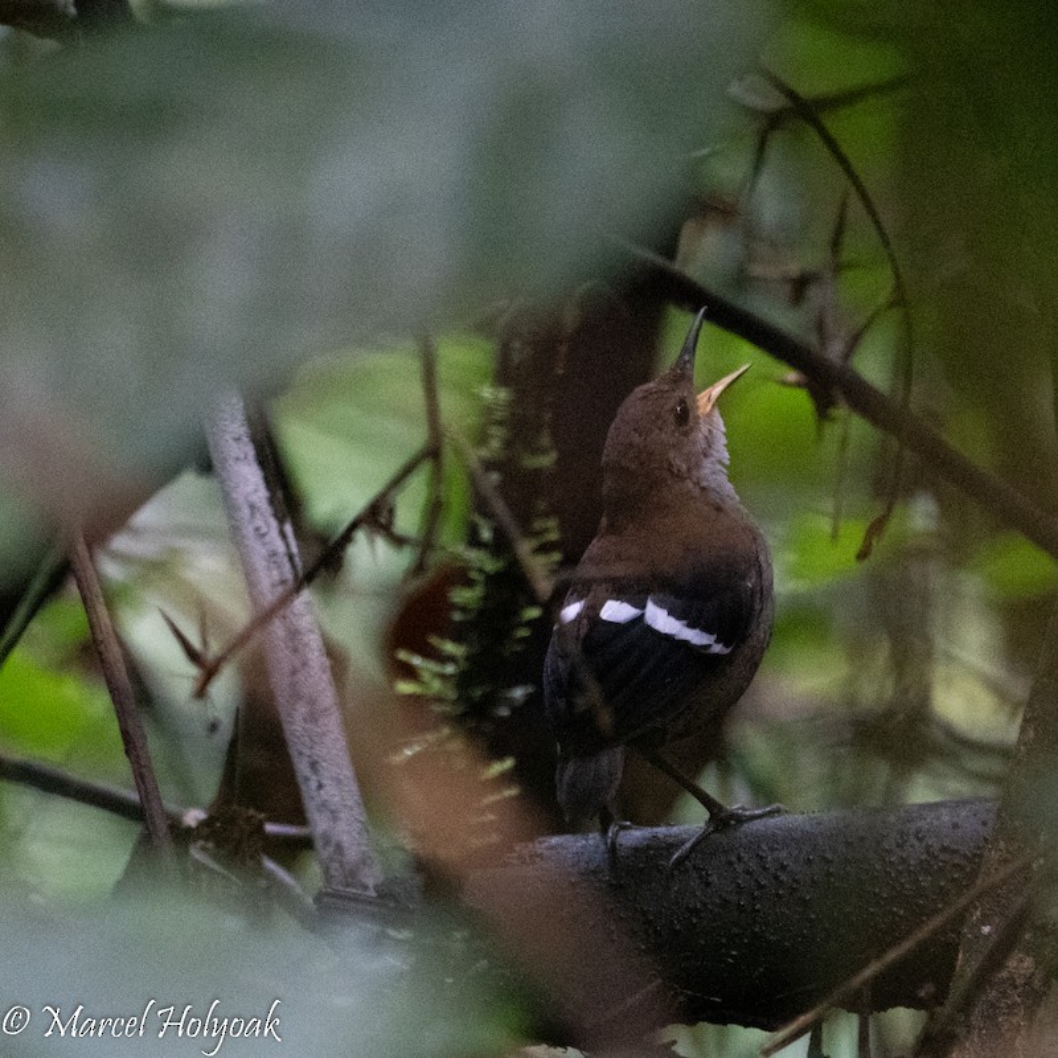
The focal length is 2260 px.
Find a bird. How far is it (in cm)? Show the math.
Pixel: (657, 605)
Edges: (614, 852), (700, 310)
Apparent size = √((700 - 614)² + (852 - 310)²) = 549 px
True size ≈ 12.5 cm
Depth = focal length · true size / apparent size = 2260 · 12.5 / 549 = 51.5 cm
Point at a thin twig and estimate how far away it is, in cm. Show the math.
Pixel: (295, 660)
Edges: (224, 398), (357, 893)
Apparent size = √((357 - 224)² + (893 - 398)²) = 513 px
True size ≈ 10.0 cm
Depth = focal length · true size / apparent size = 2260 · 10.0 / 513 = 44.1 cm
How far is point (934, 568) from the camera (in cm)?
46.2
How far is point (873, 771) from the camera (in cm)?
43.7
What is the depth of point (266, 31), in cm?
25.4
